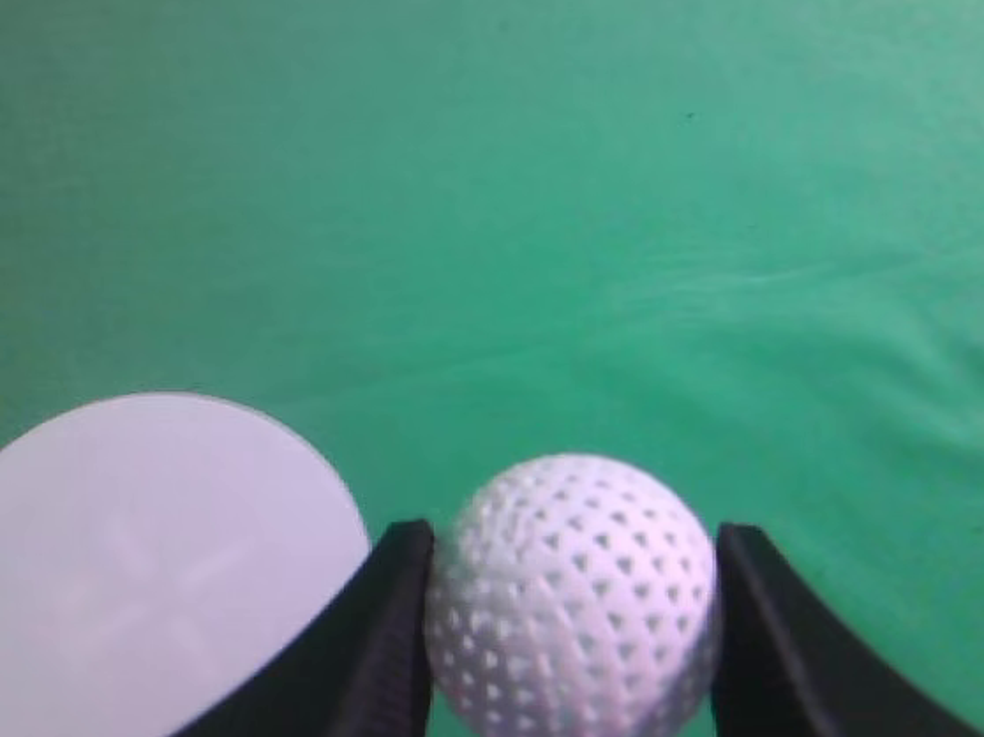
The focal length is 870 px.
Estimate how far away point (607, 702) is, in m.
0.094
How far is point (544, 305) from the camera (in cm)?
28.2
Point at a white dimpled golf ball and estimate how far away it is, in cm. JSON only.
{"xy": [574, 623], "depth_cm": 9.5}
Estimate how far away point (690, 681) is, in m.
0.100
